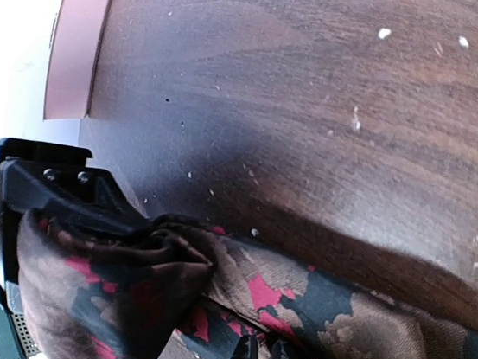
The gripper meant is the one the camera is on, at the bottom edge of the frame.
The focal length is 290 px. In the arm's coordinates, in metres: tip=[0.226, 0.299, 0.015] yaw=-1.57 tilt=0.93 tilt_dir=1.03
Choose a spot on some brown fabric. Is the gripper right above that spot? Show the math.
Brown fabric: at (366, 341)
Going straight down, the gripper lands at: (282, 340)
Offset right in the picture ~ 0.040 m
Offset up in the picture ~ 0.018 m
Picture right, in the arm's axes = (cos(yaw), sin(yaw)) = (cos(-1.57), sin(-1.57)) = (0.001, -1.000)
Picture up, in the arm's axes = (-sin(yaw), cos(yaw)) = (1.000, 0.001)
Move = offset right * picture right + offset up * picture up = 0.040 * (0.001, -1.000) + 0.018 * (1.000, 0.001) = (0.018, -0.040) m
New position = tip + move = (0.226, 0.299) + (0.018, -0.040) = (0.244, 0.259) m
Distance to move = sqrt(0.018**2 + (-0.040)**2) = 0.044 m
Lined up (within 0.02 m)? 0.044 >= 0.02, so no
